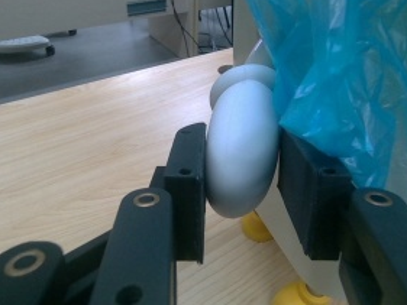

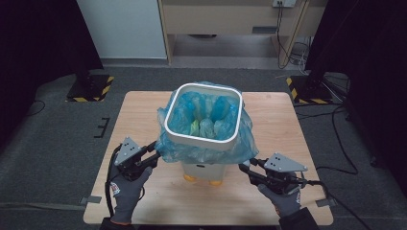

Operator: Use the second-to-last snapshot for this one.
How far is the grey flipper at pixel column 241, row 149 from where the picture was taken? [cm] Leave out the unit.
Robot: 8.7
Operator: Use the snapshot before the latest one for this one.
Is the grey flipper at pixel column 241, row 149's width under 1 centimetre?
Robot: no
